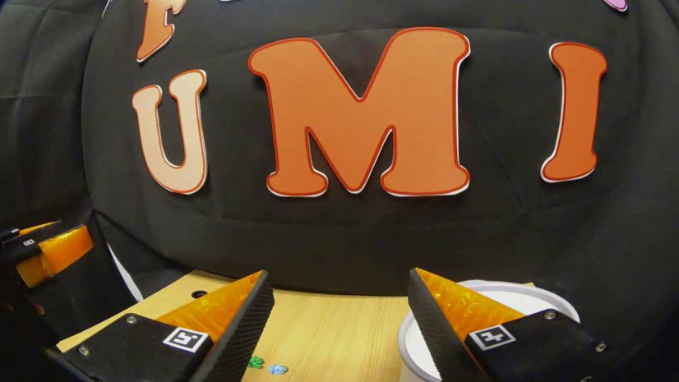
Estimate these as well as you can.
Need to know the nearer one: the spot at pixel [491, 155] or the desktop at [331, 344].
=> The spot at pixel [491, 155].
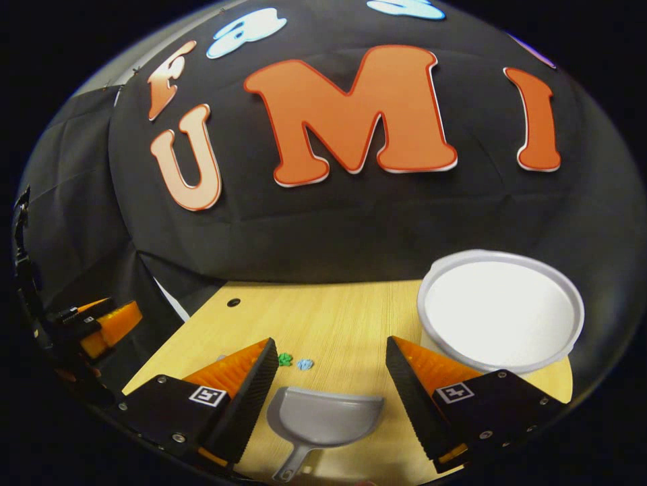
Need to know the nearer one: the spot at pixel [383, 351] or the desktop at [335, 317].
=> The spot at pixel [383, 351].
